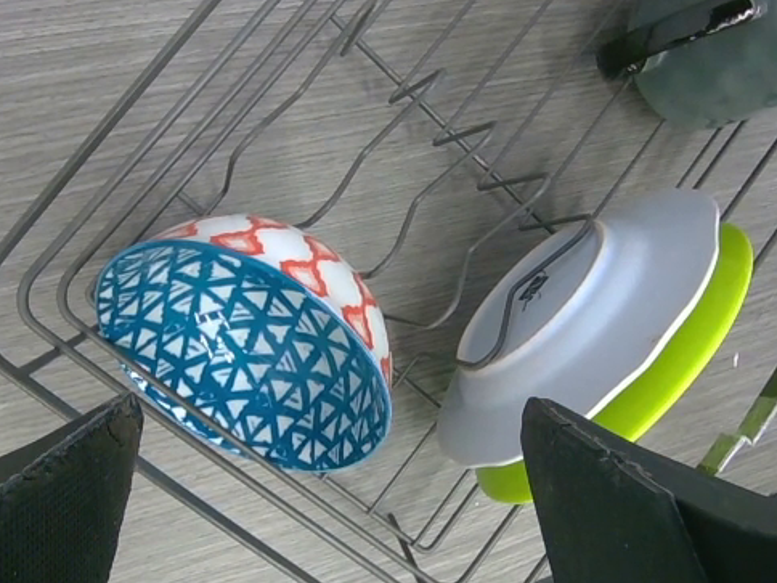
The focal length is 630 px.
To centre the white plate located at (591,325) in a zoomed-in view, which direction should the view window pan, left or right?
Right.
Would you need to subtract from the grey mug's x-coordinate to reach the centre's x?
Yes.
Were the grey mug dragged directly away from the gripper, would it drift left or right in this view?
Right.
